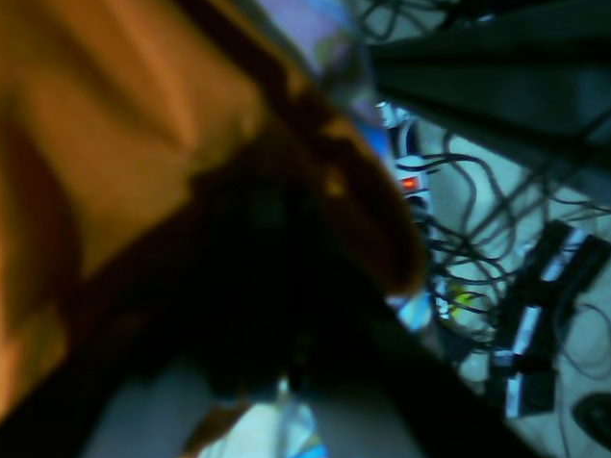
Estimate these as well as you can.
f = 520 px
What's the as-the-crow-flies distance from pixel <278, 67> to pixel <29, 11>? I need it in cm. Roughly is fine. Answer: 6
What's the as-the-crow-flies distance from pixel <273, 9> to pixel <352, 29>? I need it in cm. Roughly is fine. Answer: 2
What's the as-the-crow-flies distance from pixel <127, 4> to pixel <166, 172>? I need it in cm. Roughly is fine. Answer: 4
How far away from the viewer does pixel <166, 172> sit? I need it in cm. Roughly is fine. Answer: 12
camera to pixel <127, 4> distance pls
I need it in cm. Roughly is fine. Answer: 11
